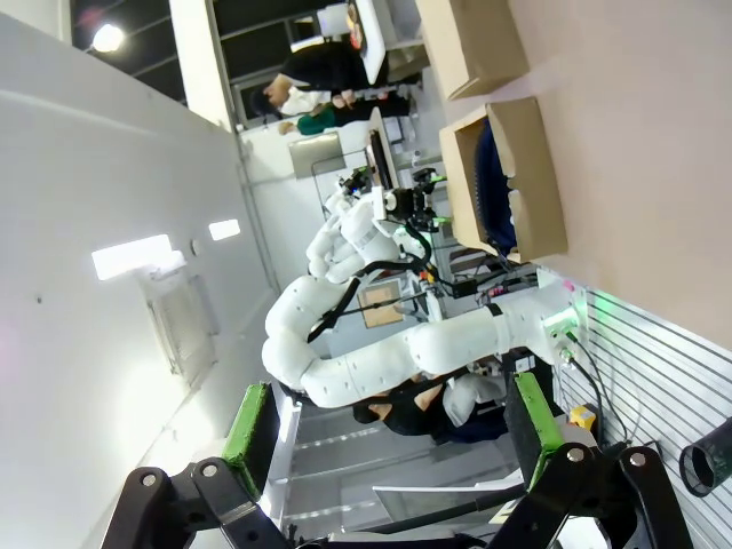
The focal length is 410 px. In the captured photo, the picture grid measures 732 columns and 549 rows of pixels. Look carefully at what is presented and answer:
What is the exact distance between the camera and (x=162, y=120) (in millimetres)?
3317

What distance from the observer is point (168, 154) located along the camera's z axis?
334.7 centimetres

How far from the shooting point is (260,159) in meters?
5.85

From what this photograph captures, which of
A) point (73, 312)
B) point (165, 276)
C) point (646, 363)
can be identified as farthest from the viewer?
point (165, 276)

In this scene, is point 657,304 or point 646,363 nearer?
point 657,304

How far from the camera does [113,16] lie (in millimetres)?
4537

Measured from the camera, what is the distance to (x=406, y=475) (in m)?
3.63

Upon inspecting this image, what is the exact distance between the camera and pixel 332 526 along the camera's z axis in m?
3.19

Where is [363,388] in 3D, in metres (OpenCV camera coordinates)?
(-0.006, 0.230, 0.894)

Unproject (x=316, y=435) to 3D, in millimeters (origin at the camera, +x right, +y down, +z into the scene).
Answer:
(-582, 1783, 4652)

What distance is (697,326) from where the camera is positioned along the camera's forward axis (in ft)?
1.09

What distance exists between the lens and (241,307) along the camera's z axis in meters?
4.58

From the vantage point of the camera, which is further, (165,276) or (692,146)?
(165,276)

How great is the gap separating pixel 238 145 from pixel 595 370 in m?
5.93

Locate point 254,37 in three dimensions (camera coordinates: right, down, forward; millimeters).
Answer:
(-1663, -3664, 5336)

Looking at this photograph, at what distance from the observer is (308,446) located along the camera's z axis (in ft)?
14.69

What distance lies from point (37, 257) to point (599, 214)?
2123mm

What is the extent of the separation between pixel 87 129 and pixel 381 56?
1.87 meters

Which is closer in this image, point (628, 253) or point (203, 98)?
point (628, 253)

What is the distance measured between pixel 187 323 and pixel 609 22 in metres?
3.28

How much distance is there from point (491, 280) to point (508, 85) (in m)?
2.06

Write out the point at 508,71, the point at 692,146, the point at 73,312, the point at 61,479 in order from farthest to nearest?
the point at 73,312 → the point at 61,479 → the point at 508,71 → the point at 692,146

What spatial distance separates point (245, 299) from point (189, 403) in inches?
85.31
